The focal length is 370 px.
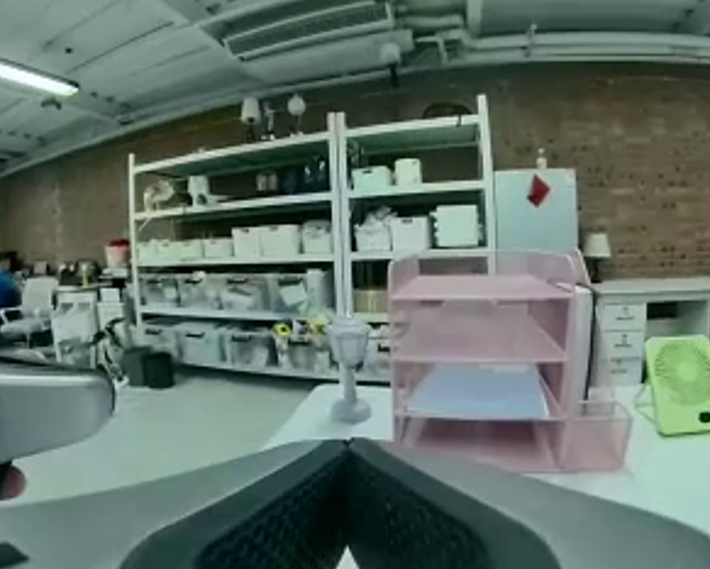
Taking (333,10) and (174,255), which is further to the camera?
(174,255)

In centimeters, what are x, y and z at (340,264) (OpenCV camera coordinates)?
(-10.1, -13.3, 250.1)

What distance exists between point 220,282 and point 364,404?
238.8cm

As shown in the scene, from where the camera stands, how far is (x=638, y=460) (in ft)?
1.408

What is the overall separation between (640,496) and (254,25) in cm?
312.8

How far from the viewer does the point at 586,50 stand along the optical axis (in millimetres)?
2218

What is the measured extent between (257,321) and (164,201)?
1.329 meters

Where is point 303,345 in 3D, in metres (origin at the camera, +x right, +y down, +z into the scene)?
(-0.367, 0.441, 2.610)

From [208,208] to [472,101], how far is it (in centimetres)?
231.7

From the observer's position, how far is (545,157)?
243.3 cm

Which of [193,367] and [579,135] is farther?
[193,367]

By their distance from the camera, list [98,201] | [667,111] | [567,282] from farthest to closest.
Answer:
[98,201] → [667,111] → [567,282]

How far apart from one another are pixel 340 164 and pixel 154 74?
2.380 m

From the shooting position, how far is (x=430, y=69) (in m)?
2.783

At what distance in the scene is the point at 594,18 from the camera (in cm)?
228.5

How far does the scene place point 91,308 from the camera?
3317mm

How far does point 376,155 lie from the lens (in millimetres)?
2978

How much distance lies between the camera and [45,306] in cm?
328.0

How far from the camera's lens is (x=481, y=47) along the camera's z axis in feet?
7.646

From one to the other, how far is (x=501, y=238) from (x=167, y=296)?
2.704m

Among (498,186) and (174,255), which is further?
(174,255)

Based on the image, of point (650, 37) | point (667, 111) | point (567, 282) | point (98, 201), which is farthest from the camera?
point (98, 201)

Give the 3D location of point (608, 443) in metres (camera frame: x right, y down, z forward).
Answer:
(0.339, 0.216, 0.420)
